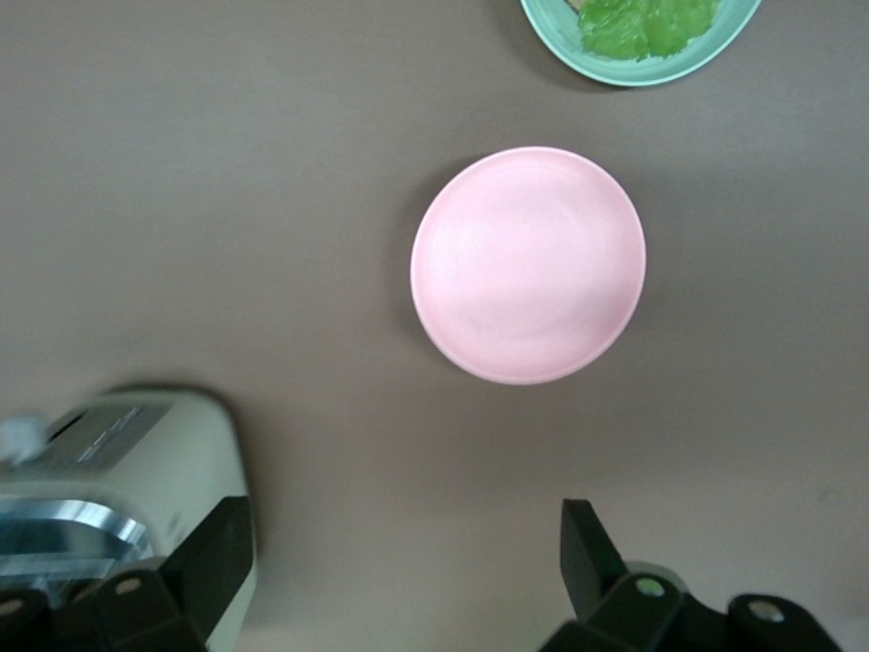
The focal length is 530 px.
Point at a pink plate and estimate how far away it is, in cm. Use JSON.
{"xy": [530, 258], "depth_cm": 45.9}
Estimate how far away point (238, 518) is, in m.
0.143
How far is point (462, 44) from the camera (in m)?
0.408
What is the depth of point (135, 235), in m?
0.437
